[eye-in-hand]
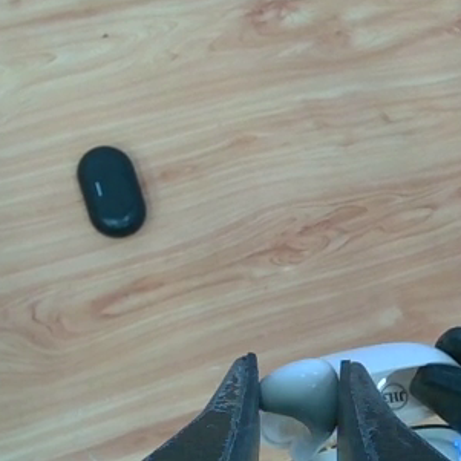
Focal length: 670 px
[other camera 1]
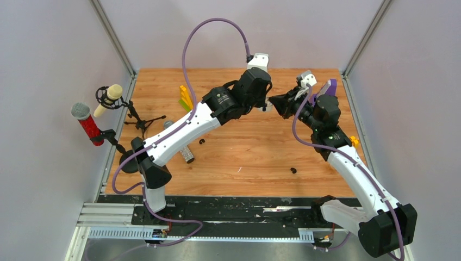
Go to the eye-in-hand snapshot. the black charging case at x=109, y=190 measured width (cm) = 3.9
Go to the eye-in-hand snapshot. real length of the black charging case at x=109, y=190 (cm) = 6.4
